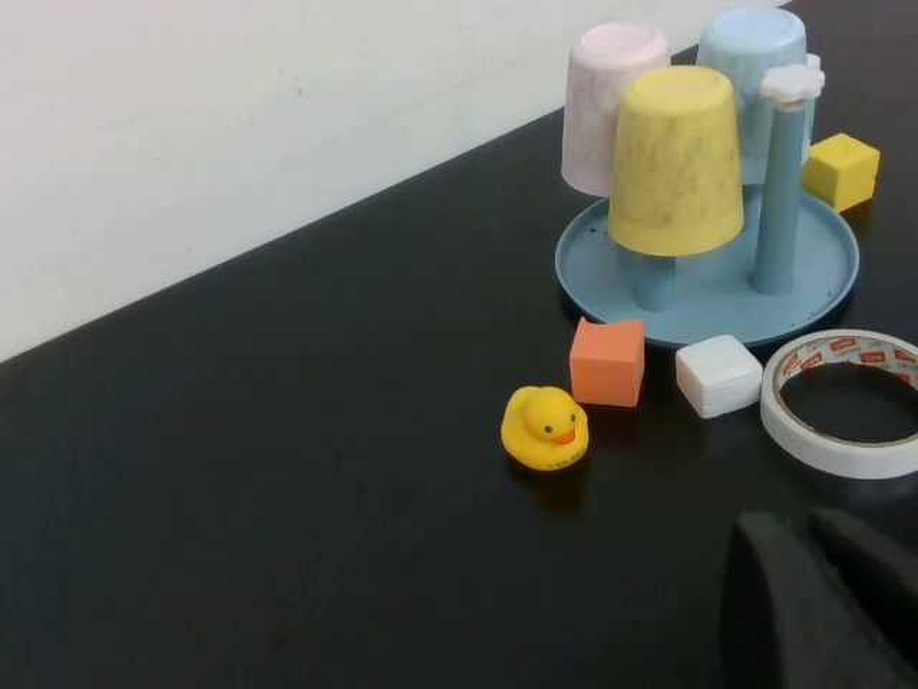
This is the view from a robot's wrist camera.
Tapping the pale pink cup on its left side as the camera sees it: will that move the pale pink cup away from the yellow cube located at <842, 165>? No.
From the camera's view, can you rule out the pale pink cup being to the right of the yellow cube located at <842, 165>? Yes.
In top-left-origin pixel coordinates, would checking whether the y of the pale pink cup exceeds the y of the yellow cube located at <842, 165> return true? No.
In a NumPy image array indexed as img[row, col] with row 0 at the top, is the row index of the yellow cube located at <842, 165> larger than that of the pale pink cup? Yes.
Would it be wrong to say the orange block located at <607, 352> is in the left half of the picture? Yes.
